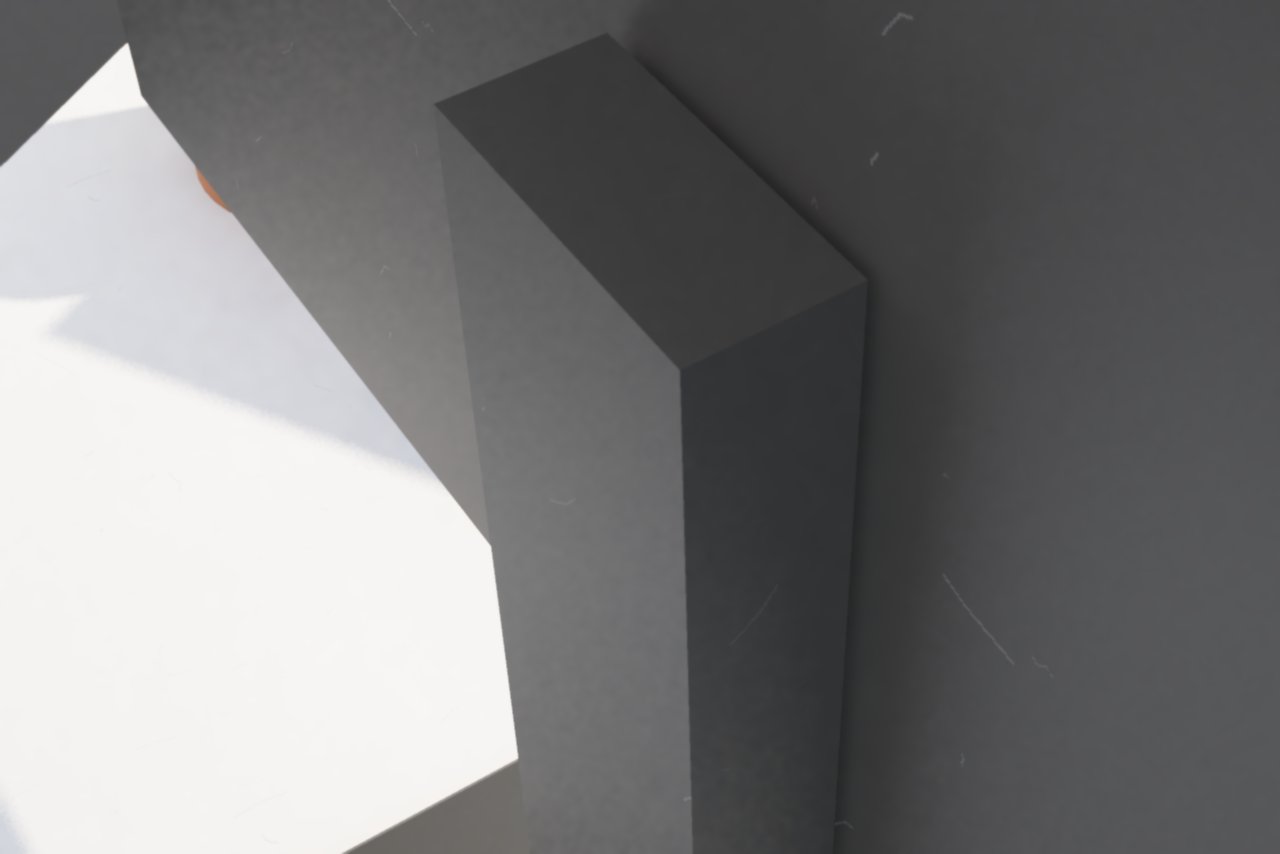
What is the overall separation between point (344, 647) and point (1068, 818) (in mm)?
328

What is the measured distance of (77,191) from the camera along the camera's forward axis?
2.253 ft

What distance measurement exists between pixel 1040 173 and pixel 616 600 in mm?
101

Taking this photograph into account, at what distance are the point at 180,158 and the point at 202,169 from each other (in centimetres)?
19.8

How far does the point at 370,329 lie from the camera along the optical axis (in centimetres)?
43.7

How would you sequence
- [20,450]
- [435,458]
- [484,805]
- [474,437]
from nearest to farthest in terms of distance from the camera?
[474,437], [435,458], [484,805], [20,450]

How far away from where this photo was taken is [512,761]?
1.722 ft

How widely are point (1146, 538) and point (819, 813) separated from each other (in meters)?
0.113

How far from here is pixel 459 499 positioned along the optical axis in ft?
1.420

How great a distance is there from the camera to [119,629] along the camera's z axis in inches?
22.32

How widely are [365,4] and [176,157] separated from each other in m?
0.357

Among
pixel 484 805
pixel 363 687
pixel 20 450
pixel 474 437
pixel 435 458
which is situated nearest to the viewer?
pixel 474 437

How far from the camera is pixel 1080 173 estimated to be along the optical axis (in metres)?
0.200

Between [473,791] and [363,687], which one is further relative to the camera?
[363,687]

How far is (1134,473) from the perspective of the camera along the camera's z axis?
21.4 cm

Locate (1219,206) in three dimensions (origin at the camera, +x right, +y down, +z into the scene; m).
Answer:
(0.049, -0.019, 0.185)

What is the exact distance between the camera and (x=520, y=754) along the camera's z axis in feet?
1.201

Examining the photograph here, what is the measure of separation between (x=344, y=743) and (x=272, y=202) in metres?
0.149

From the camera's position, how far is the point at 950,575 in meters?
0.259

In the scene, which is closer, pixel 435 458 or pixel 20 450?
pixel 435 458

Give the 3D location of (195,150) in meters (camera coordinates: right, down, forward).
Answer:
(-0.103, -0.064, 0.503)

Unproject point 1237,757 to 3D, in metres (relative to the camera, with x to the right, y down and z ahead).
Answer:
(0.060, 0.033, 0.220)

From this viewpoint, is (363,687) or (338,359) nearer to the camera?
(363,687)
